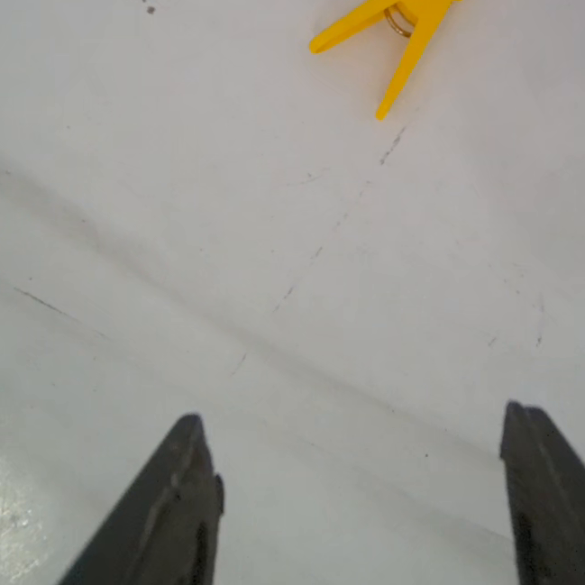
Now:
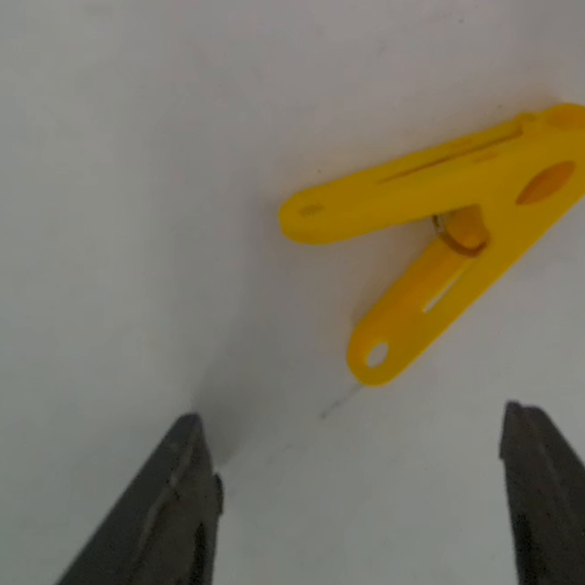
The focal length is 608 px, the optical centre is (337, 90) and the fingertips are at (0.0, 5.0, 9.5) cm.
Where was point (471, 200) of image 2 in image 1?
[394, 1]
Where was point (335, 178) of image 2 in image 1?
[335, 21]
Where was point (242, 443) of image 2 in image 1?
[332, 190]
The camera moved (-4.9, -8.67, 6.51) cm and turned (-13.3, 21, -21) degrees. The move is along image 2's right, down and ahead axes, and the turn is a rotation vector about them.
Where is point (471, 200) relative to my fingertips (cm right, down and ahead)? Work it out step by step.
In image 1: (394, 1)
Lens distortion: small
Corrected for the turn = (394, 1) rotated by (13.3, -21, 21) degrees = (227, -167)
Parallax in y = -167 - 200 = -367 px
Pixels from centre = -167 - 90 = -257 px
Depth = (focal length × move down - pixels from centre × move ahead) / parallax = (608 × (-8.67) - (-257) × 6.51) / (-367) = (-5271.36 - (-1673.07)) / (-367) = -3598.29 / (-367) = 9.8 cm
Right of the camera = (x - centre x) × depth / focal length = (471 - 337) × 9.8 / 608 = 2.2 cm
Down from the camera = (y - centre y) × depth / focal length = (200 - 90) × 9.8 / 608 = 1.8 cm
From the fingertips = (right, down, depth) - fingertips = (2.2, 1.8, 9.8) - (0.0, 5.0, 9.5) = (2.2, -3.2, 0.3) cm
Would closing now pinch that exact spot? no
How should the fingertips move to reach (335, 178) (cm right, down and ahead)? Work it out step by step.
In image 1: (335, 21)
Lens distortion: small
Corrected for the turn = (335, 21) rotated by (13.3, -21, 21) degrees = (156, -176)
Parallax in y = -176 - 178 = -354 px
Pixels from centre = -176 - 90 = -266 px
Depth = (focal length × move down - pixels from centre × move ahead) / parallax = (608 × (-8.67) - (-266) × 6.51) / (-354) = (-5271.36 - (-1731.66)) / (-354) = -3539.7 / (-354) = 10.0 cm
Right of the camera = (x - centre x) × depth / focal length = (335 - 337) × 10.0 / 608 = 0.0 cm
Down from the camera = (y - centre y) × depth / focal length = (178 - 90) × 10.0 / 608 = 1.4 cm
From the fingertips = (right, down, depth) - fingertips = (0.0, 1.4, 10.0) - (0.0, 5.0, 9.5) = (0.0, -3.6, 0.5) cm
Would closing now pinch that exact spot? no
